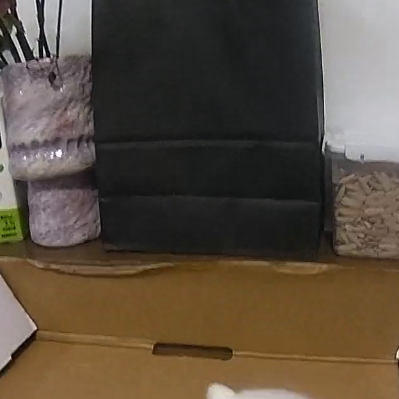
Which is closer: pixel column 256, row 311, pixel column 28, row 295?
Pixel column 256, row 311.
Pixel column 67, row 377 — depth? No need to be exact.
31 centimeters.
camera to pixel column 122, row 41 distance pls
No need to be exact.
52 centimeters.
how far between pixel column 67, row 377 and pixel column 377, row 208
No need to be exact.
35 centimeters.
How far does pixel column 329, row 325 lie from the point of view of this shot? No need to be exact.
30 centimeters.
Estimate how far from the lens pixel column 381, row 47 is. No need to be exact.
53 centimeters.
What's the z-distance of pixel column 377, row 208 from the camera? No need to be exact.
48 centimeters.
